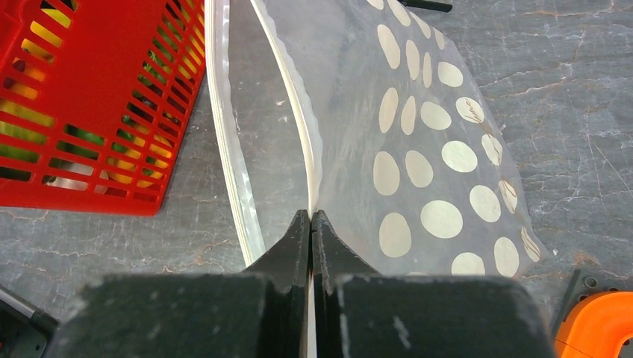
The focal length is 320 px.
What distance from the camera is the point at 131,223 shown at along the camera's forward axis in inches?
16.43

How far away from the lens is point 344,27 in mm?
178

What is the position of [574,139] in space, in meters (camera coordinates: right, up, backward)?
(0.254, 0.040, -0.313)

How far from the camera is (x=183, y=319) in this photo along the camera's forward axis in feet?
0.103

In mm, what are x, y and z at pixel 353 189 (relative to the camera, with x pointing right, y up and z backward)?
(20, -5, -167)

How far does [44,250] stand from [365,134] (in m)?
0.495

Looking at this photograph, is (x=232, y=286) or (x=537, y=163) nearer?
(x=232, y=286)

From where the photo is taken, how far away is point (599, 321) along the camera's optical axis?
25.0cm

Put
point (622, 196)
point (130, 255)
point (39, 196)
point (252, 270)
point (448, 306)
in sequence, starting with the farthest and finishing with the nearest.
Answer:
point (130, 255) → point (622, 196) → point (39, 196) → point (252, 270) → point (448, 306)

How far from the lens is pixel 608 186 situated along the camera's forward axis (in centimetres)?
29.5

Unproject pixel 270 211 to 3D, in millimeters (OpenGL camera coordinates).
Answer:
(-51, -36, -372)

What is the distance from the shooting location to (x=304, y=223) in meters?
0.124

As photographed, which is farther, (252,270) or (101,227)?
(101,227)

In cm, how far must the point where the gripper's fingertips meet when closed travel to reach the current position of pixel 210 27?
11.4

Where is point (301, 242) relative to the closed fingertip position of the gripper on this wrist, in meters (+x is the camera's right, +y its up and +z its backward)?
(-0.003, -0.003, 0.046)

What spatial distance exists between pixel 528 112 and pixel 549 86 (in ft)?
0.115

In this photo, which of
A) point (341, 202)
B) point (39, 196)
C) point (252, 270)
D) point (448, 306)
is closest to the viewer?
point (448, 306)

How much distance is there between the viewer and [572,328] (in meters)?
0.252

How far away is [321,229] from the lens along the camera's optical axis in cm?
11.5

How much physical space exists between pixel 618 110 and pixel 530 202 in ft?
0.408

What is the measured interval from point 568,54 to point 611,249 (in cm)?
20.0

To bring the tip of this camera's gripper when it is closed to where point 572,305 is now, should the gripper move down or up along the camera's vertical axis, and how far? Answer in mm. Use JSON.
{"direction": "down", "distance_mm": 90}

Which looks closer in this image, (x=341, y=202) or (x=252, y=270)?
(x=252, y=270)

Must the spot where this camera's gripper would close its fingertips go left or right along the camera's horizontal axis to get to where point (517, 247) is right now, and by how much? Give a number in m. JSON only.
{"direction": "right", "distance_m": 0.181}

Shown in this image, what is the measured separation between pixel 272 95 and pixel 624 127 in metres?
0.371

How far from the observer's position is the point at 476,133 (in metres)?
0.307

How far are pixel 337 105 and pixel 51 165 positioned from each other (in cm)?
25.7
